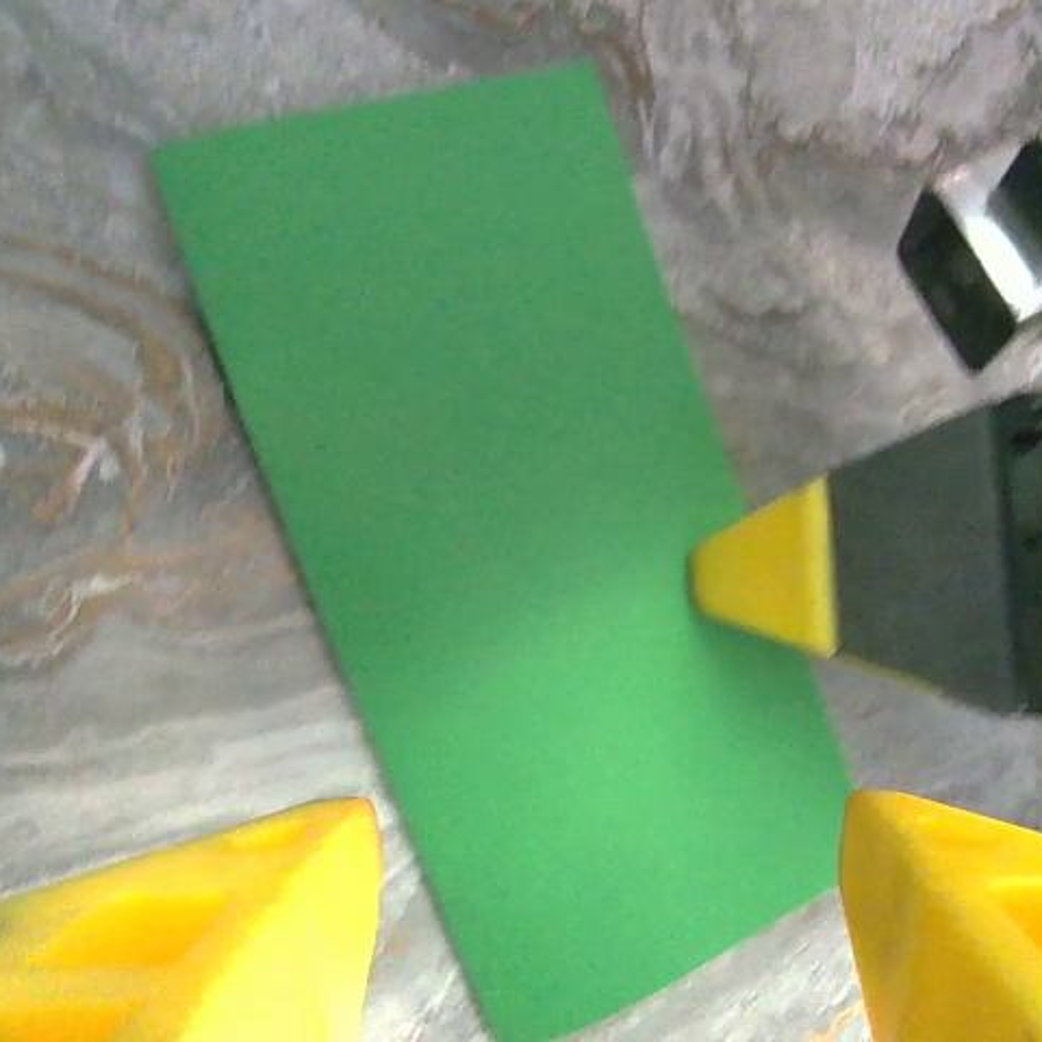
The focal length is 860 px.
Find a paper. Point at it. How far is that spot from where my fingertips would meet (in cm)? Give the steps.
Where the fingertips would meet: pixel (606, 842), depth ≈ 9.3 cm
Paper: pixel (450, 348), depth ≈ 18.0 cm
Forward = object depth - fingertip depth = 18.0 - 9.3 = 8.7 cm
Right of the fingertips ≈ -3.2 cm
Down from the fingertips ≈ -7.2 cm
Distance = √(forward² + right² + down²) = √(8.7² + (-3.2)² + (-7.2)²) = 11.7 cm
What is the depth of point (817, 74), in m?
0.291
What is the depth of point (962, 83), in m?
0.342
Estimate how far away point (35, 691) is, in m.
0.146
